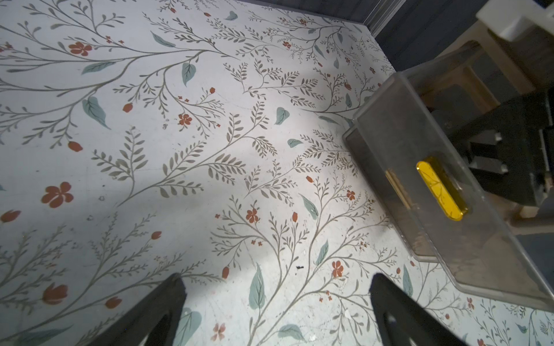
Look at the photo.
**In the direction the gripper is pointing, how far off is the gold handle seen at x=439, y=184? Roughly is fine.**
About 7 cm along the axis.

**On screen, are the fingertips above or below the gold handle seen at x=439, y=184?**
The fingertips appear below the gold handle seen at x=439, y=184 in the camera image.

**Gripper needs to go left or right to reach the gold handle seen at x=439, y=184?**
Should be right.

